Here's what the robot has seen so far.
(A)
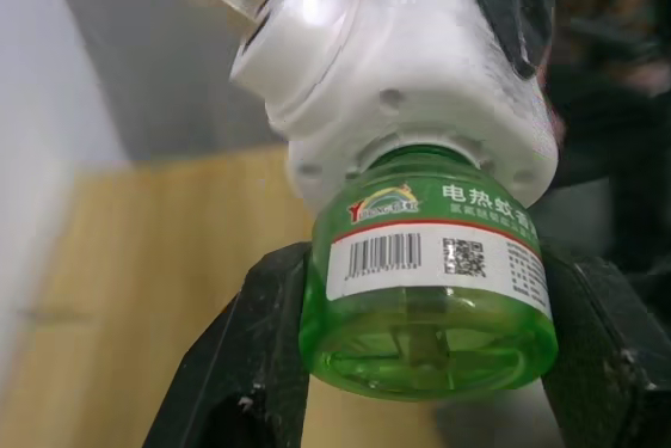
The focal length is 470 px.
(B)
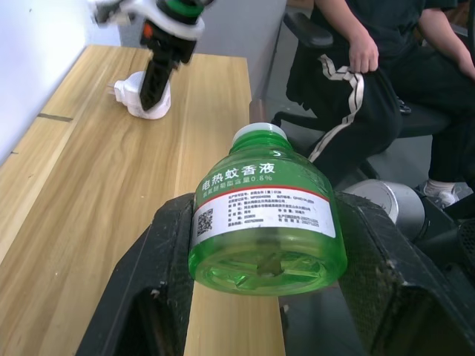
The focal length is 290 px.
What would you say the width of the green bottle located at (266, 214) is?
3.8 centimeters

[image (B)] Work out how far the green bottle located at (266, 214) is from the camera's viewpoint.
6.6 centimeters

